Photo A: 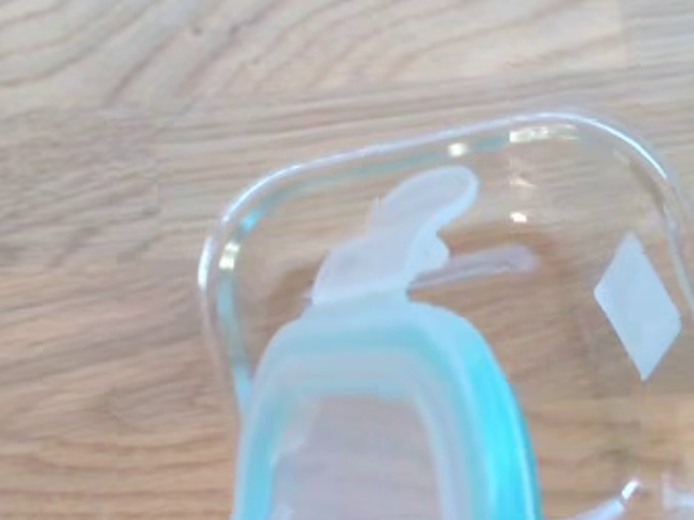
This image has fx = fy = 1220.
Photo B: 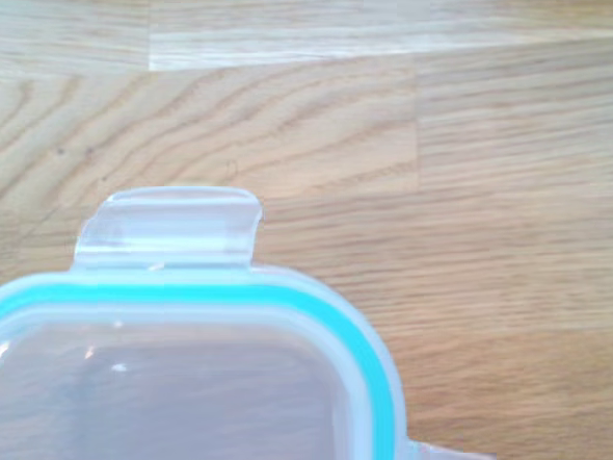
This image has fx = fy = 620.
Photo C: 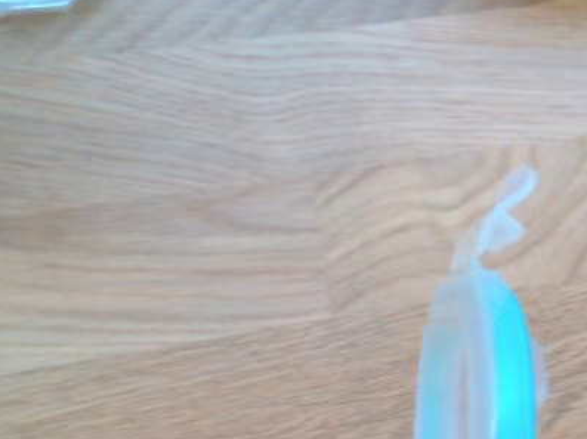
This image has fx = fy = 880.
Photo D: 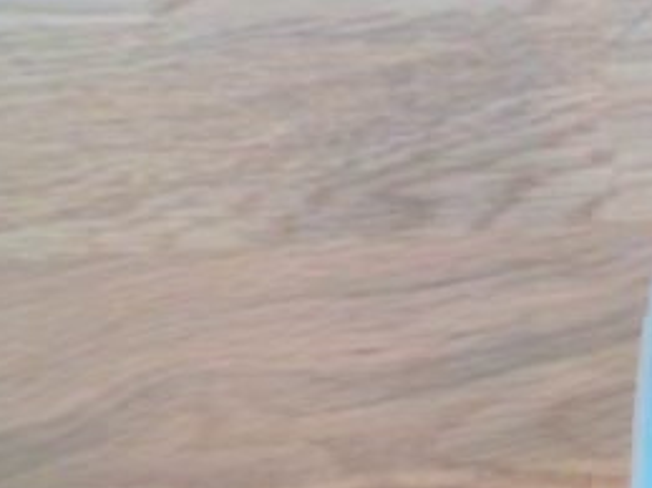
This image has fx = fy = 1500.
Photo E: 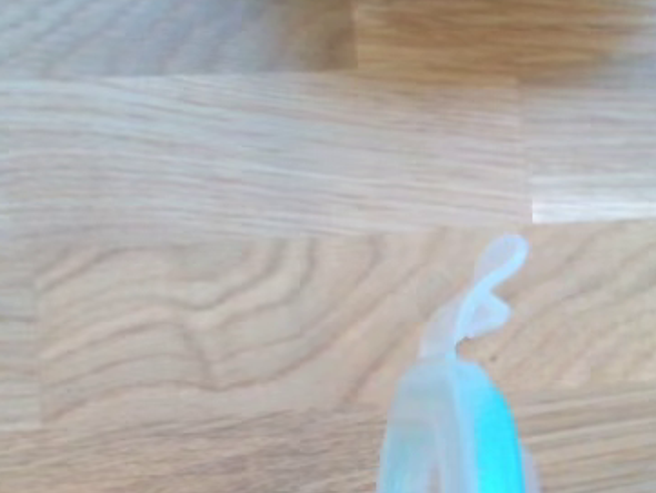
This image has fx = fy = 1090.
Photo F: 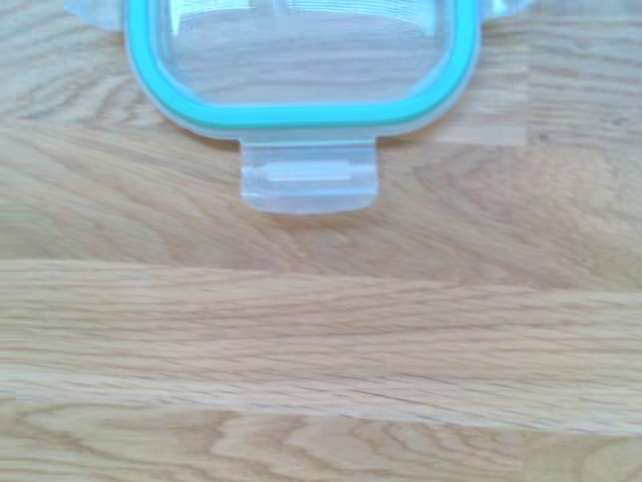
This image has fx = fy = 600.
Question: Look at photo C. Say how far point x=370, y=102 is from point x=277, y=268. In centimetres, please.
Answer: 6.8

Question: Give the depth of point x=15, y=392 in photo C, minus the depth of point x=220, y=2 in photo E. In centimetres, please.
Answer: -4.4

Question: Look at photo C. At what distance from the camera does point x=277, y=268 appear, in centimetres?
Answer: 30.4

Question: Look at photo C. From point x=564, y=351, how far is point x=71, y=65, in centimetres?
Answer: 19.8

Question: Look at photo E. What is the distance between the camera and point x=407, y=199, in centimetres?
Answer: 33.4

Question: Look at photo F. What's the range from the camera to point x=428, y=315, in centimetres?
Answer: 22.1

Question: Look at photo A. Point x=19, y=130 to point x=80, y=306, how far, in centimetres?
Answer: 5.8

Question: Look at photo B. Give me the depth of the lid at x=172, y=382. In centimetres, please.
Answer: 22.1

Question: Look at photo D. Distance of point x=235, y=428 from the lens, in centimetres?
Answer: 32.4

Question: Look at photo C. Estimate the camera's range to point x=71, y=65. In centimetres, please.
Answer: 30.6

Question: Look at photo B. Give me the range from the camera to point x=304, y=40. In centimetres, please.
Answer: 23.6

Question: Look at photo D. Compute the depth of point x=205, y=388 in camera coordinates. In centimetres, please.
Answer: 32.5

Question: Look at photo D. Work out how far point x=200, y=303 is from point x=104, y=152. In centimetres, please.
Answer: 3.9

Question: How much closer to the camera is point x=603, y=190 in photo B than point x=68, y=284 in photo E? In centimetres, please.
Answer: 9.0

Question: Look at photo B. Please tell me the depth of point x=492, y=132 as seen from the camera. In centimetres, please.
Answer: 22.5

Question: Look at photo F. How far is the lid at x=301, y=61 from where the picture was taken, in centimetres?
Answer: 22.6

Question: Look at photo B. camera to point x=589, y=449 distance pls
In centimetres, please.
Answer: 20.9

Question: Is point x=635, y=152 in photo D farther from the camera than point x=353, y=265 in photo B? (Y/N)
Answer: Y

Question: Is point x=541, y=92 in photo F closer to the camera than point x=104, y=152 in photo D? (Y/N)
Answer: Y

